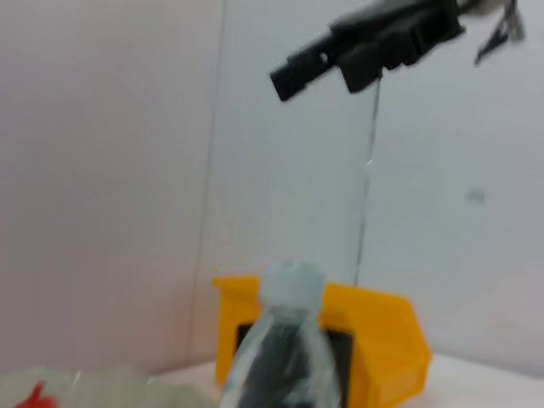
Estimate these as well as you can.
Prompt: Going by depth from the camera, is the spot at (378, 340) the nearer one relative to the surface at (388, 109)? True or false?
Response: True

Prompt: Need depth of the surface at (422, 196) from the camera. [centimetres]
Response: 89.5

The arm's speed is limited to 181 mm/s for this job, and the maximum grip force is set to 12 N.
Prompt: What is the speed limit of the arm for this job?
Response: 181 mm/s

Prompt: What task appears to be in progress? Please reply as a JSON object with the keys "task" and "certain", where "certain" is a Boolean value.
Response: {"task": "possibly picking up or sorting items on a white surface", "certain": false}

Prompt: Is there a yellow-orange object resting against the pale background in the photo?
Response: Yes, a yellow-orange object is visible in the lower part of the photo.

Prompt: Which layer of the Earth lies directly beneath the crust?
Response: The mantle

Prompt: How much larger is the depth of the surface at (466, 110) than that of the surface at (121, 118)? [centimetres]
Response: 29.3

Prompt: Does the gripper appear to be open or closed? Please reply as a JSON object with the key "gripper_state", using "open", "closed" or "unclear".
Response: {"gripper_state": "unclear"}

